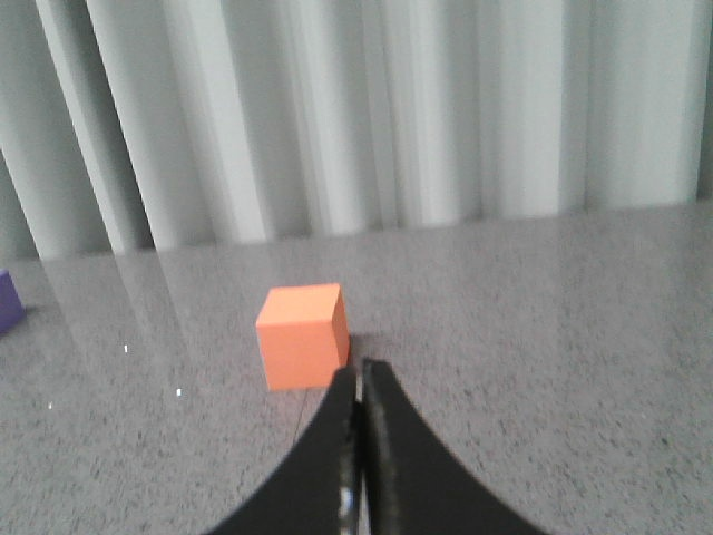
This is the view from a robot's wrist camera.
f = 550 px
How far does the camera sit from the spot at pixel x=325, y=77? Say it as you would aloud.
sixty-seven centimetres
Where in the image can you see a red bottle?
red bottle not visible
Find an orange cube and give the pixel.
x=302, y=337
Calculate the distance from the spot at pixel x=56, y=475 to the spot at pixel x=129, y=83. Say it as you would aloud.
forty-nine centimetres
